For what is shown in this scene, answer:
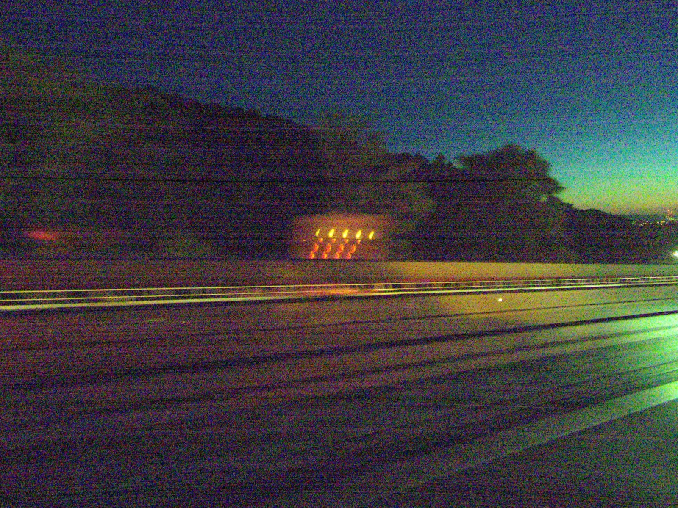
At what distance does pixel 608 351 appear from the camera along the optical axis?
6.19 metres

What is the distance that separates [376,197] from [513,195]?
75.7ft

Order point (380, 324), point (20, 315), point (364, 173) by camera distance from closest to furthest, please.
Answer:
point (20, 315) → point (380, 324) → point (364, 173)

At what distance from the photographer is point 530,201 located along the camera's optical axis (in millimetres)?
56775

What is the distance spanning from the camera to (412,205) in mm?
40035

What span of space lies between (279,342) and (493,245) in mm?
62151

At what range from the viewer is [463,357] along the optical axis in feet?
13.6

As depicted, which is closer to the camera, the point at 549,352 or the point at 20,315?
the point at 20,315

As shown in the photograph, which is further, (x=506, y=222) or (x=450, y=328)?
(x=506, y=222)

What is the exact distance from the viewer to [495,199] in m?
66.0

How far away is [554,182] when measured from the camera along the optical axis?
6015 cm

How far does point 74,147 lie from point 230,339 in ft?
102

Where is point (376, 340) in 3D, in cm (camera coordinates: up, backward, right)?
(-70, -351, 32)

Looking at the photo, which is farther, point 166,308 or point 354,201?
point 354,201

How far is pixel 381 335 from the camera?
351 centimetres

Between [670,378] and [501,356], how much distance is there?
280cm

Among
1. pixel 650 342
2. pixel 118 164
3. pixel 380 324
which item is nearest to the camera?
pixel 380 324

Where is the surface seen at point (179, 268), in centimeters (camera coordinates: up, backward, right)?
(-9, -271, -105)

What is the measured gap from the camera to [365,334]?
342 cm

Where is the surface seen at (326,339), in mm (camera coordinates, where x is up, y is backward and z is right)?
(-646, -3253, -100)

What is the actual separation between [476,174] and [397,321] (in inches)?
2220

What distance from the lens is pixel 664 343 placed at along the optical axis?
7344 millimetres

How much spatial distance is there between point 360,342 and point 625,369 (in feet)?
14.6
